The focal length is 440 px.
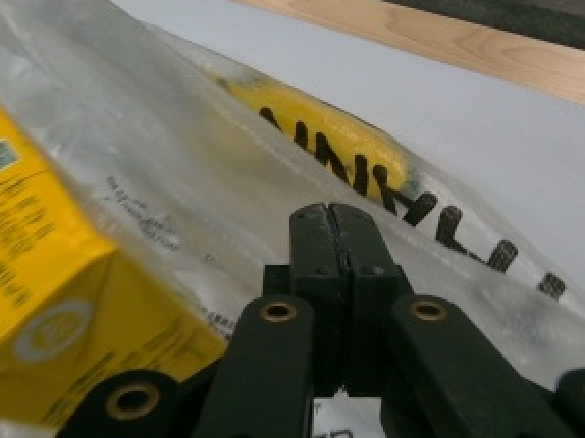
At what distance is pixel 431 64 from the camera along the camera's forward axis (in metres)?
0.245

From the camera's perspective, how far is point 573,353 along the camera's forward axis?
162 mm

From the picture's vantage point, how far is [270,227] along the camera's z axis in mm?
198

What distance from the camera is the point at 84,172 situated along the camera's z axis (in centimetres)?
24.1

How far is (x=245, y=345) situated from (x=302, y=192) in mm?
139

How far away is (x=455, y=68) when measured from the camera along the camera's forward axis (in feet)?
0.790

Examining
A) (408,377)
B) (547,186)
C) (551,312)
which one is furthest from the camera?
(547,186)

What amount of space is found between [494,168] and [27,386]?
194 millimetres

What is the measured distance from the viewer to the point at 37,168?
0.093 metres

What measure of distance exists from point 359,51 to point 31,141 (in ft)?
0.662

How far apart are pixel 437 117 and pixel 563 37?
1233 mm

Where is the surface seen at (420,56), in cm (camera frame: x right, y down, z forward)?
(8.0, -10.2, 27.6)

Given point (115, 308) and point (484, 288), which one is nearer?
point (115, 308)

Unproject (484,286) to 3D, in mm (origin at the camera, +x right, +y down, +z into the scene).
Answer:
(77, 27, 175)

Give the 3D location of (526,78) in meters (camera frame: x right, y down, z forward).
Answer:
(0.136, -0.081, 0.254)

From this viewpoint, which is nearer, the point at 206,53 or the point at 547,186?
the point at 547,186

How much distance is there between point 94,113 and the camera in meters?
0.263

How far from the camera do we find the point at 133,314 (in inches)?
3.78

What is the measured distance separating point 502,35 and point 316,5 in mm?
127

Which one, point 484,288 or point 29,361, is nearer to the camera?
point 29,361

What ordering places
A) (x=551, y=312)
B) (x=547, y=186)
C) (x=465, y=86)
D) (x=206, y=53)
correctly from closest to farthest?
(x=551, y=312) → (x=547, y=186) → (x=465, y=86) → (x=206, y=53)

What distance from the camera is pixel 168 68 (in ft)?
0.870
